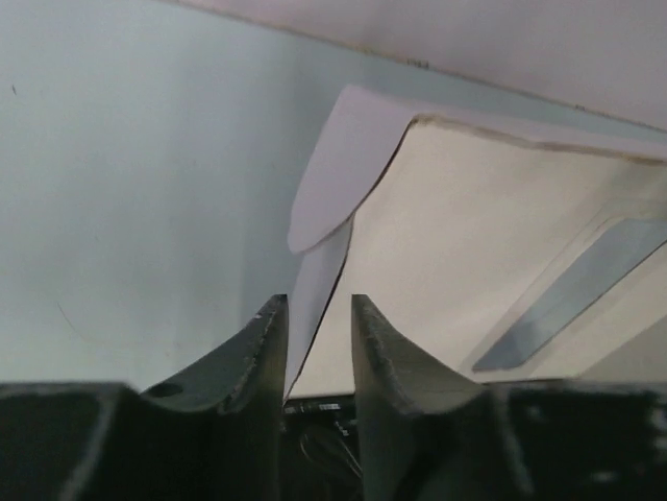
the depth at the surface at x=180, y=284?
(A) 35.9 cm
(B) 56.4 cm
A

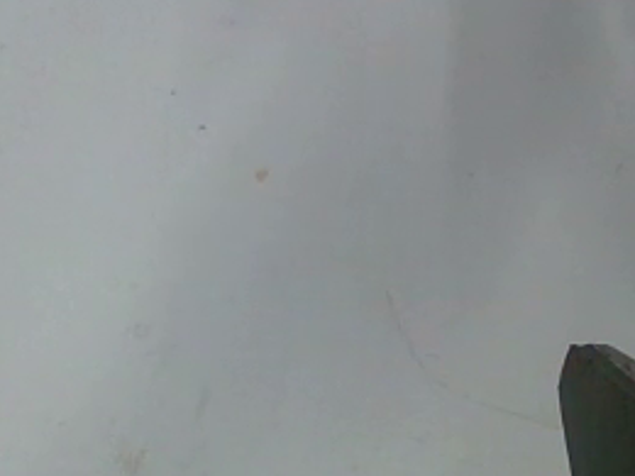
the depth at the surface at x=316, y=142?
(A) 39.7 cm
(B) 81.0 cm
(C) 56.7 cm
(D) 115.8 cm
A

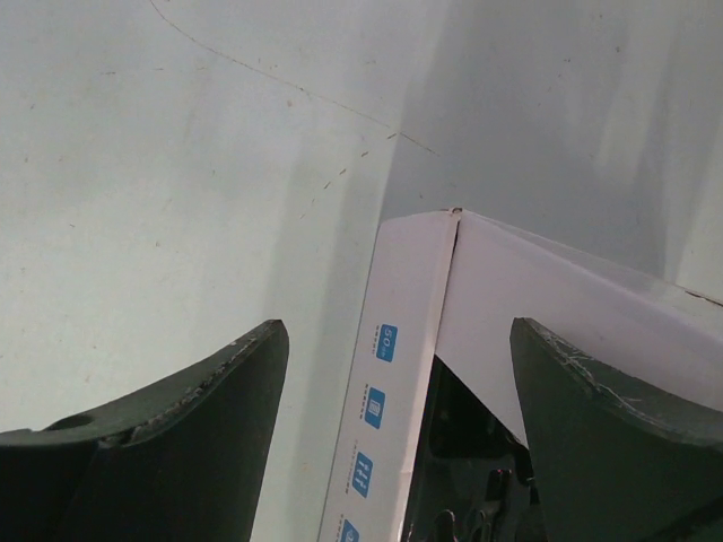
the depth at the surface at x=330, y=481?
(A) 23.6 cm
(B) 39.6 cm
A

